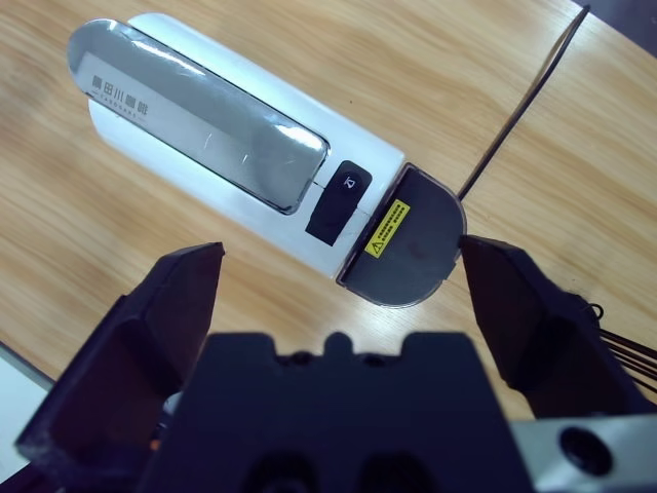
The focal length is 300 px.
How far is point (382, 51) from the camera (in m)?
0.376
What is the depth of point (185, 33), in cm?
19.0
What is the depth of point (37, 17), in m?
0.397
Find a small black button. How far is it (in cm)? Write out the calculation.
Pixel: (350, 182)
Opposite edges: (317, 237), (359, 166)
Span in pixels = √((359 - 317)² + (237 - 166)²) = 82 px
True span ≈ 4.7 cm
Distance from the camera = focal length × true span / span in pixels = 300 × 4.7 / 82 = 17.2 cm
